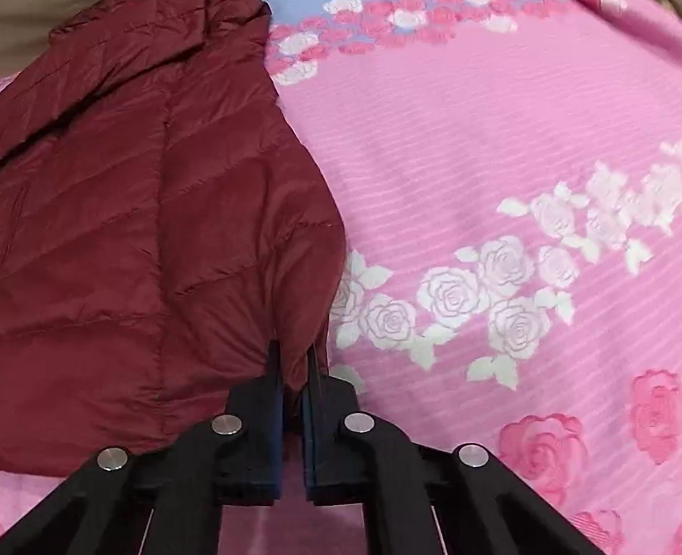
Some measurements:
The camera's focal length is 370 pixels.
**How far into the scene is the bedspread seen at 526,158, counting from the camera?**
16.6 centimetres

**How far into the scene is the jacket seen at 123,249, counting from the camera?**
17.0 centimetres

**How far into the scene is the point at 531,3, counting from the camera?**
24.7 centimetres

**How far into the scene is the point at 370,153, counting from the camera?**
19.0 centimetres

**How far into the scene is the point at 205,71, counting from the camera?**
25.9 centimetres

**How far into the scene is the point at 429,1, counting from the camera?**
27.2 centimetres

